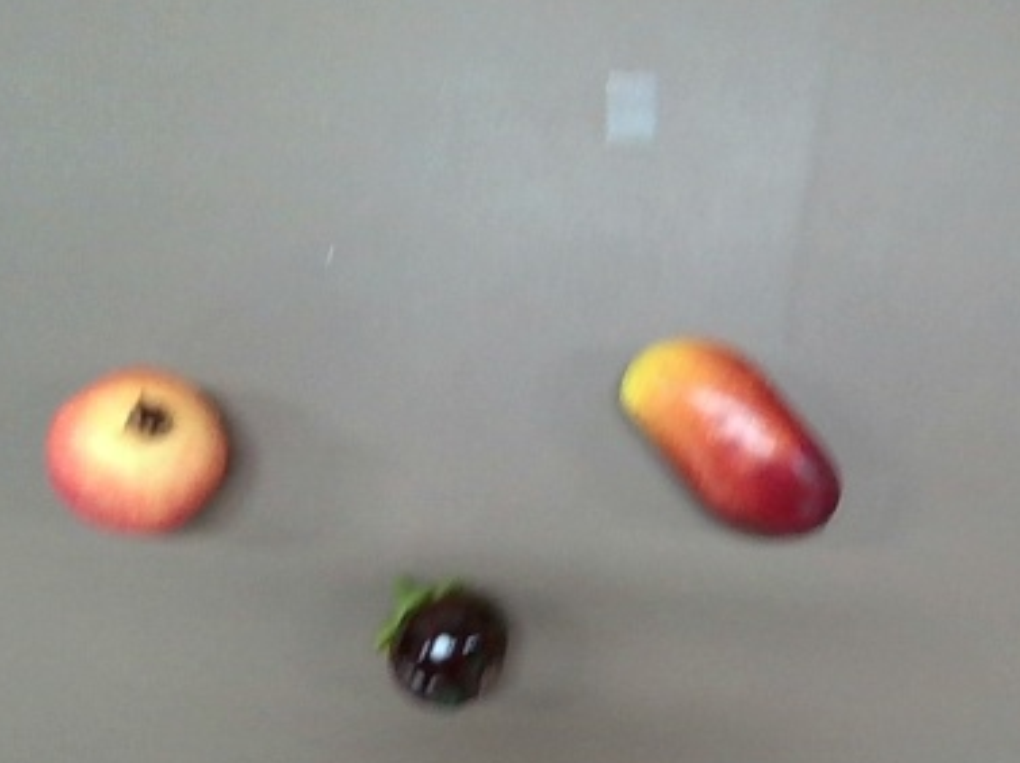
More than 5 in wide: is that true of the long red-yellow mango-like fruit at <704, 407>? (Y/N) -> N
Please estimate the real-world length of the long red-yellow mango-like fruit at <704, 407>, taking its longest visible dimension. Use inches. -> Around 4.6 in
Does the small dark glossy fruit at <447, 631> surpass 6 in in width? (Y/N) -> N
